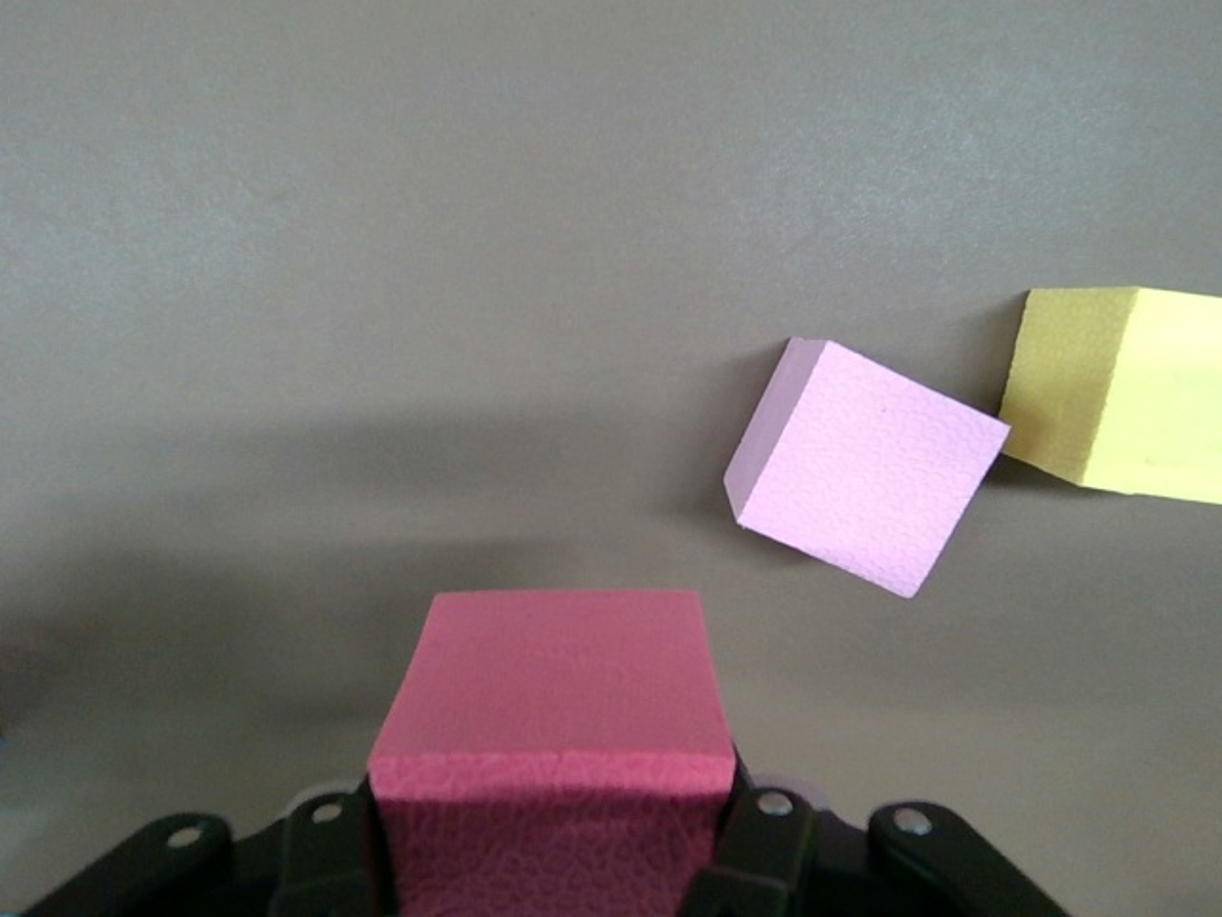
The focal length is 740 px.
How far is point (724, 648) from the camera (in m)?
0.299
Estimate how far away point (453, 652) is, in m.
0.144
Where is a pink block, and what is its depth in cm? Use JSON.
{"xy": [860, 467], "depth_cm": 21.6}
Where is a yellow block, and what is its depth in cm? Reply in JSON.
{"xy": [1114, 390], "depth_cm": 21.1}
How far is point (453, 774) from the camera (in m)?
0.114
